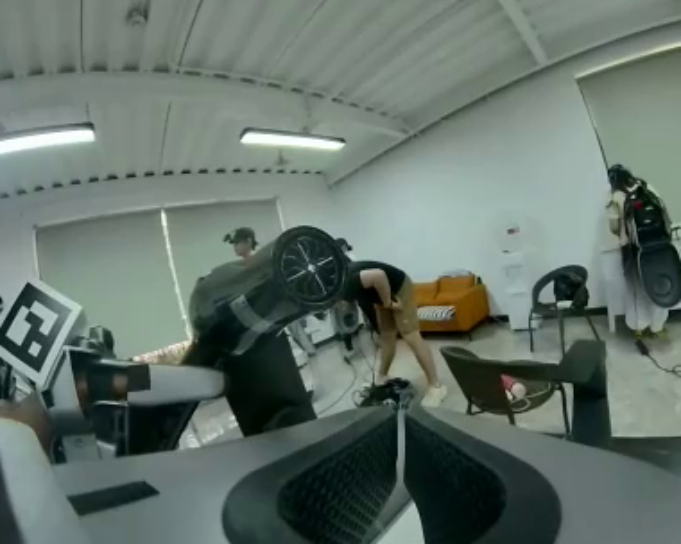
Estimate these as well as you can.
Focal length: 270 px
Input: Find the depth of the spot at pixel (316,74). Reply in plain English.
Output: The estimated depth of the spot at pixel (316,74) from the camera is 2.19 metres.
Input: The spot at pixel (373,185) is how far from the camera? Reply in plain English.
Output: From the viewpoint of this photo, the spot at pixel (373,185) is 4.09 metres away.
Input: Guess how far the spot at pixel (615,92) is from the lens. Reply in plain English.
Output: Relative to the camera, the spot at pixel (615,92) sits at a depth of 1.50 metres.
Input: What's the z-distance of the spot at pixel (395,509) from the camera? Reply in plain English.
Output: Along the camera's viewing axis, the spot at pixel (395,509) is 0.32 metres out.
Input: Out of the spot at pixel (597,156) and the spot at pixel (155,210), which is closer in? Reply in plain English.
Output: Of the spot at pixel (155,210) and the spot at pixel (597,156), the one nearer the lens is the spot at pixel (597,156).
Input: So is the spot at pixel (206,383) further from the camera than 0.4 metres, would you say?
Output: No
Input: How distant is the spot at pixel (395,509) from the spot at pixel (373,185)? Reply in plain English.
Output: The straight-line distance between the spot at pixel (373,185) and the spot at pixel (395,509) is 4.16 metres.
